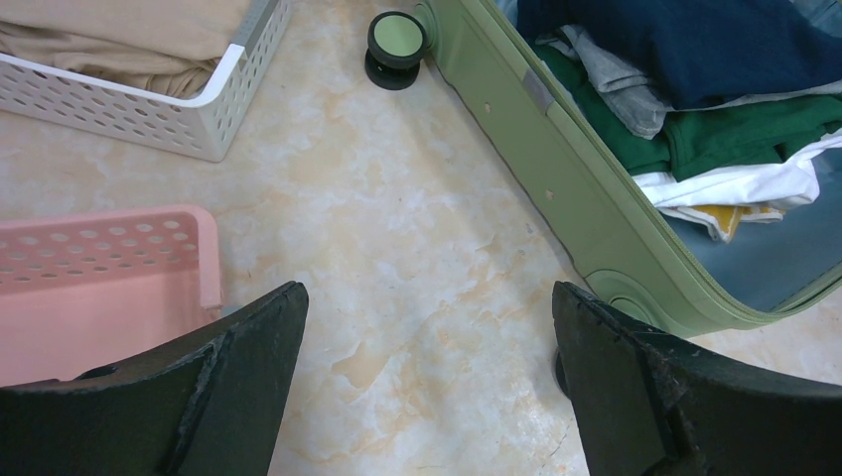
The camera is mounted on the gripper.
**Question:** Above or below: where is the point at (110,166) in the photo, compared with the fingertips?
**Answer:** above

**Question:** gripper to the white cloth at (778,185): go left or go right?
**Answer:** right

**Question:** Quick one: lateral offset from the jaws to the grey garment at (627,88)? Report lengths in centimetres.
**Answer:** right: 15.2 cm

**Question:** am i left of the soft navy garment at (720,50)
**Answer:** yes

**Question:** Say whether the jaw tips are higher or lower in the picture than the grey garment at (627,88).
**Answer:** lower

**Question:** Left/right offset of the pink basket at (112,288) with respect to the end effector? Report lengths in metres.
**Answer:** left: 0.225 m

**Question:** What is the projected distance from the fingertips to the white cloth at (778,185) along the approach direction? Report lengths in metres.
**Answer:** 0.174 m

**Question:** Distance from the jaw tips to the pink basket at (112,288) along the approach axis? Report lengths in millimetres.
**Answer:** 86 mm

